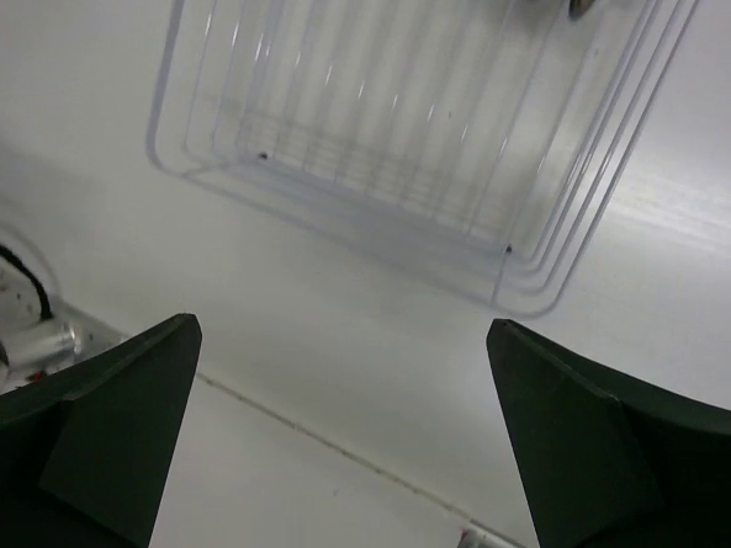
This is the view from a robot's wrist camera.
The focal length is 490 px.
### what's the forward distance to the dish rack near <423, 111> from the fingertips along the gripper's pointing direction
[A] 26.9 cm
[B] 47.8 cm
[A] 26.9 cm

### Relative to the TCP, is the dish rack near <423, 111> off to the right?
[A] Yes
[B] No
[A] Yes

